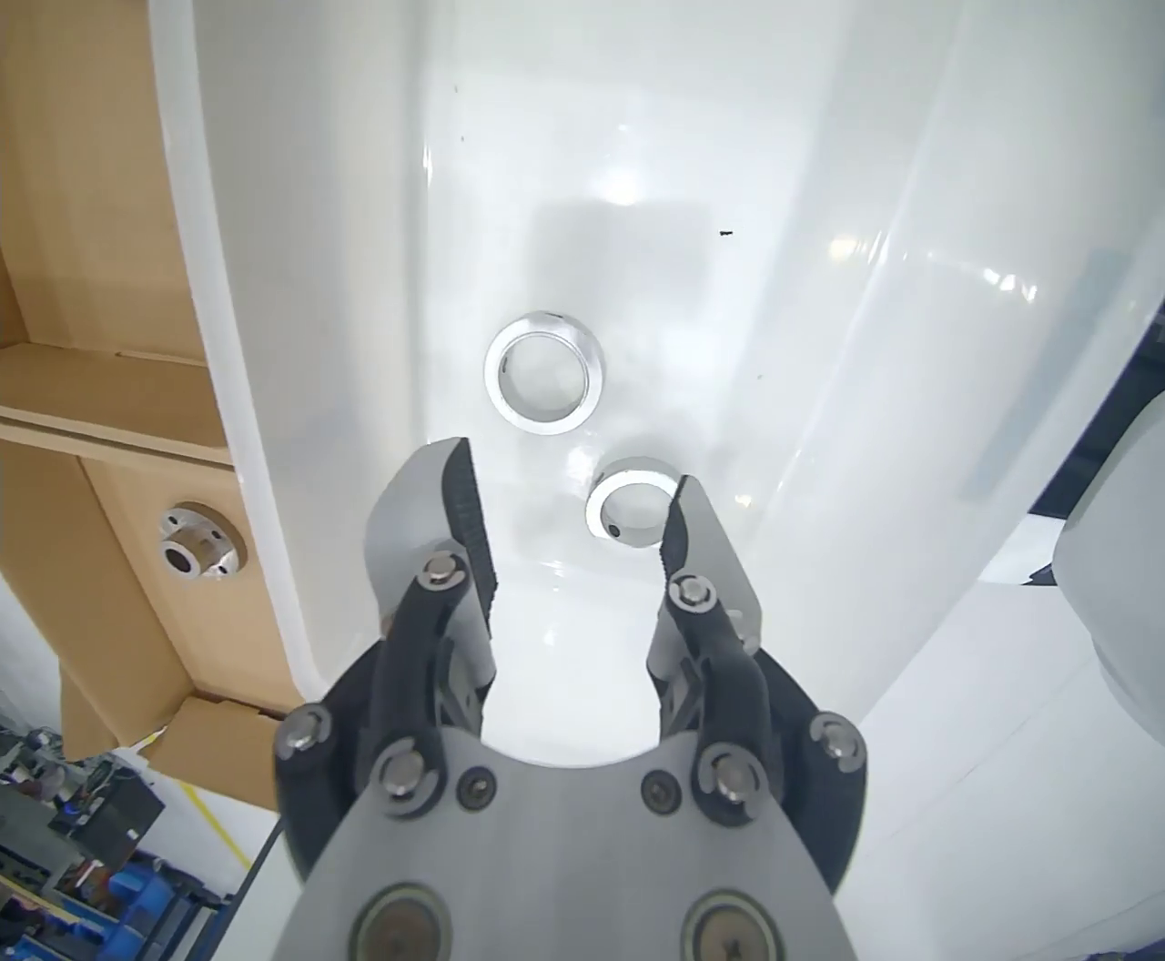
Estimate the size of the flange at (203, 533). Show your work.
Physical span ≈ 4.4 cm
Opposite edges: (203, 505), (203, 577)
Apparent span = 577 - 505 = 72 px
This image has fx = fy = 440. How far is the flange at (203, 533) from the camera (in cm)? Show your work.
Distance from the camera = focal length * physical span / apparent span = 440 * 4.4 / 72 = 26.9 cm
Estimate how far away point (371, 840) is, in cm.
5.2
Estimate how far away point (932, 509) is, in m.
0.20
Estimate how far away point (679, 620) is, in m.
0.09
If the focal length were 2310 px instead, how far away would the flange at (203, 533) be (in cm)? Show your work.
Distance from the camera = focal length * physical span / apparent span = 2310 * 4.4 / 72 = 141.2 cm
